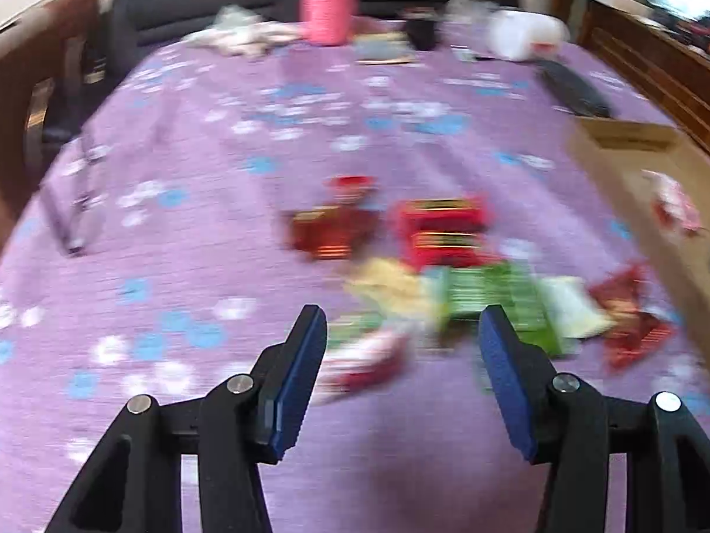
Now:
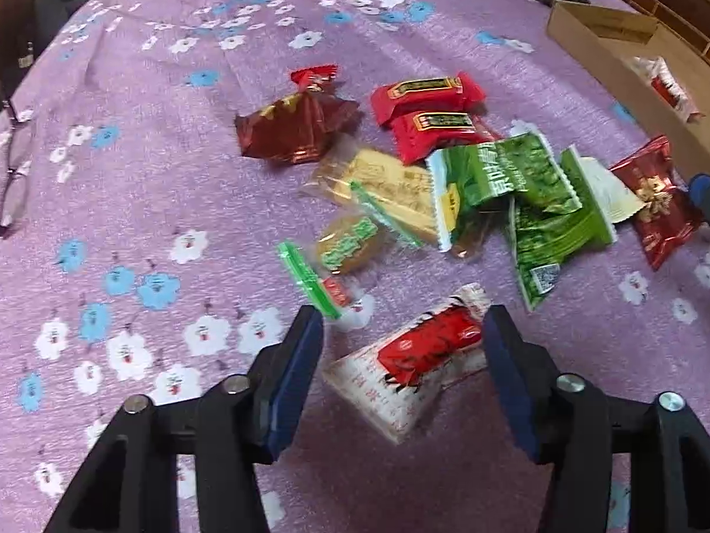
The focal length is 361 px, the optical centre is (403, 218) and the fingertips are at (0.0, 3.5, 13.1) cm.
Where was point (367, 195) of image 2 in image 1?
[378, 295]
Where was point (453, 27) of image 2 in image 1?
[480, 143]
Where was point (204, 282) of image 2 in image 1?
[244, 337]
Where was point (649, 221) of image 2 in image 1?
[617, 337]
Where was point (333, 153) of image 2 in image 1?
[358, 257]
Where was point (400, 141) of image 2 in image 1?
[413, 253]
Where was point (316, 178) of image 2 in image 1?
[343, 274]
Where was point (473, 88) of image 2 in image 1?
[484, 207]
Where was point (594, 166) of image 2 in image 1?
[573, 287]
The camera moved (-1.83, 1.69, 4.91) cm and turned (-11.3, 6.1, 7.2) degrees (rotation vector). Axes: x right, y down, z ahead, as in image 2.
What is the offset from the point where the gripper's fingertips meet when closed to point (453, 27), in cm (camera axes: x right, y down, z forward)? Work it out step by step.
In image 1: (480, 143)
Lens distortion: too large to triangulate
Estimated depth ≈ 26.3 cm
Right of the camera ≈ 4.1 cm
Down from the camera ≈ -15.6 cm
Offset = (right, down, depth) - fingertips = (4.1, -15.6, 26.3) - (0.0, 3.5, 13.1) = (4.1, -19.1, 13.2) cm
Between the fingers? no
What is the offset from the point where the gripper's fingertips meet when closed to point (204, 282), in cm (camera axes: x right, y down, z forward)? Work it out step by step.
In image 1: (244, 337)
Lens distortion: too large to triangulate
Estimated depth ≈ 14.1 cm
Right of the camera ≈ -8.8 cm
Down from the camera ≈ 2.8 cm
Offset = (right, down, depth) - fingertips = (-8.8, 2.8, 14.1) - (0.0, 3.5, 13.1) = (-8.8, -0.7, 1.0) cm
Between the fingers? no
